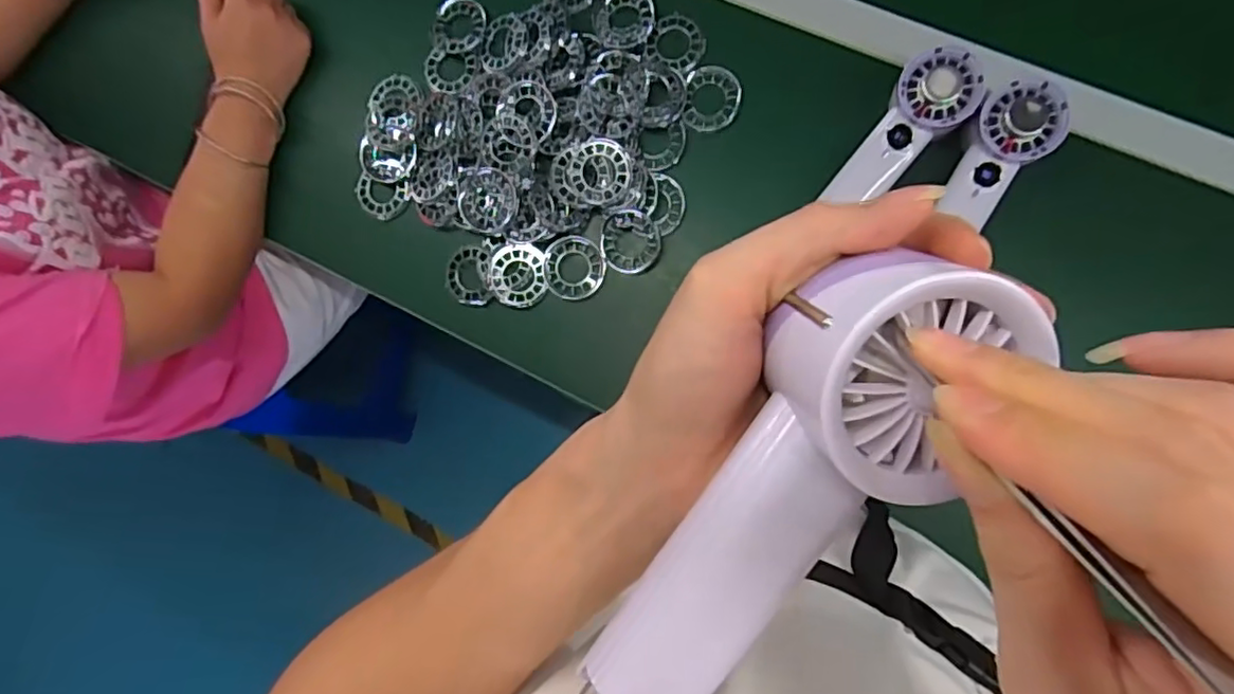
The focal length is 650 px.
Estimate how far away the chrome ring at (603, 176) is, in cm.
59.9
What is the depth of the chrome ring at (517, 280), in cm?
63.0
